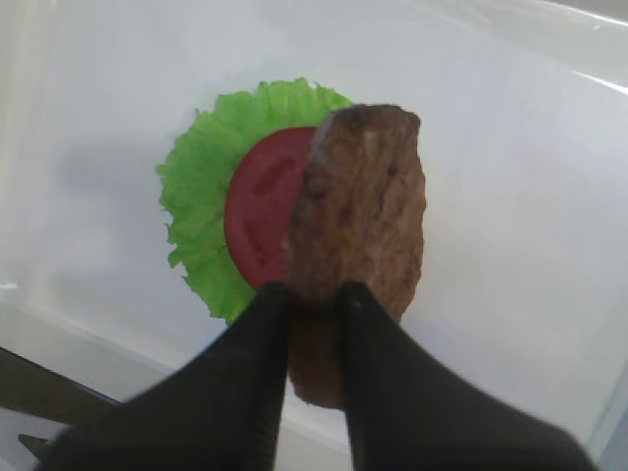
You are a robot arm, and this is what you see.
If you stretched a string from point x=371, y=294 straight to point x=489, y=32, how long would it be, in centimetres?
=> 14.9
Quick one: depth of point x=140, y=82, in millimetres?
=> 243
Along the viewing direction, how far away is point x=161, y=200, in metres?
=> 0.229
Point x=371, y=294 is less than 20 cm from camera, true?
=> yes
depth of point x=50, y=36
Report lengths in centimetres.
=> 25.0
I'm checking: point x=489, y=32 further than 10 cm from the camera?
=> yes
